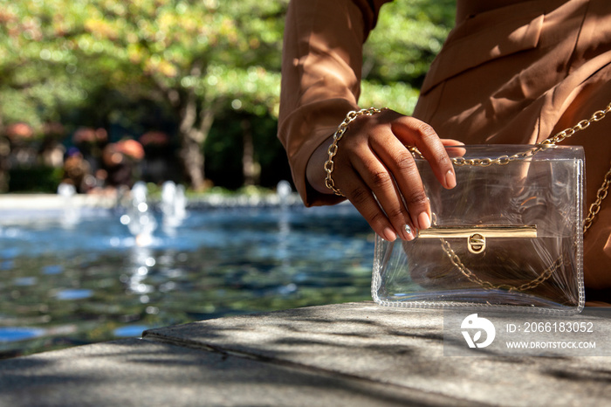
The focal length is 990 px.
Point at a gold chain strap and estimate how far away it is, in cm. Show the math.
Location: (337, 139)
Opposite edges: (325, 185), (360, 109)
Apparent size = √((360 − 325)² + (185 − 109)²) = 84 px
Actual size ≈ 7.4 cm
Depth = focal length × actual size ÷ apparent size = 990 × 7.4 ÷ 84 = 87.2 cm
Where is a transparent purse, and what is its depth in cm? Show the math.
Location: (494, 234)
Opposite edges: (372, 295), (583, 189)
Apparent size = √((583 − 372)² + (295 − 189)²) = 236 px
Actual size ≈ 22.2 cm
Depth = focal length × actual size ÷ apparent size = 990 × 22.2 ÷ 236 = 93.1 cm
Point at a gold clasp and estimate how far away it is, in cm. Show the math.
Location: (478, 234)
Opposite edges: (418, 235), (536, 232)
Apparent size = √((536 − 418)² + (235 − 232)²) = 118 px
Actual size ≈ 11.1 cm
Depth = focal length × actual size ÷ apparent size = 990 × 11.1 ÷ 118 = 93.1 cm
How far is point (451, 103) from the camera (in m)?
1.026
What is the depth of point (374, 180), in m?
0.849
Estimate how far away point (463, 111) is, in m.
1.013
